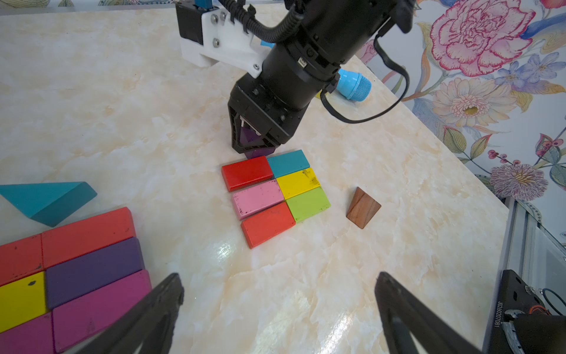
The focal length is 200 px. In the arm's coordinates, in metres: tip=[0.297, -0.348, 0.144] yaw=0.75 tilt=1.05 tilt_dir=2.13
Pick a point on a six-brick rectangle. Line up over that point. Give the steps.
Six-brick rectangle: at (277, 196)
Where the gripper would land: (239, 293)
Error right in the picture ≈ 0.035 m
Error up in the picture ≈ 0.100 m
Picture right, in the arm's axes = (cos(yaw), sin(yaw)) = (cos(0.75), sin(0.75)) = (0.732, 0.682)
Picture up, in the arm's axes = (-sin(yaw), cos(yaw)) = (-0.682, 0.732)
Move = error right × picture right + error up × picture up = 0.035 × (0.732, 0.682) + 0.100 × (-0.682, 0.732) = (-0.043, 0.097) m
New position = tip + move = (0.297, -0.348) + (-0.043, 0.097) = (0.254, -0.251) m
Length of the move = √((-0.043)² + 0.097²) = 0.106 m
Lined up to begin with (within 0.02 m)? 0.106 ≥ 0.02, so no
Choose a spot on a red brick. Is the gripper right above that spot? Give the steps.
Red brick: at (246, 173)
Where the gripper would land: (239, 293)
Error right in the picture ≈ -0.007 m (measured parallel to the ground, though from here the point appears right of the landing spot)
Error up in the picture ≈ 0.123 m
Picture right, in the arm's axes = (cos(yaw), sin(yaw)) = (cos(0.75), sin(0.75)) = (0.732, 0.682)
Picture up, in the arm's axes = (-sin(yaw), cos(yaw)) = (-0.682, 0.732)
Move = error right × picture right + error up × picture up = -0.007 × (0.732, 0.682) + 0.123 × (-0.682, 0.732) = (-0.089, 0.085) m
New position = tip + move = (0.297, -0.348) + (-0.089, 0.085) = (0.208, -0.263) m
Length of the move = √((-0.089)² + 0.085²) = 0.123 m
Lined up (within 0.02 m)? 0.123 ≥ 0.02, so no
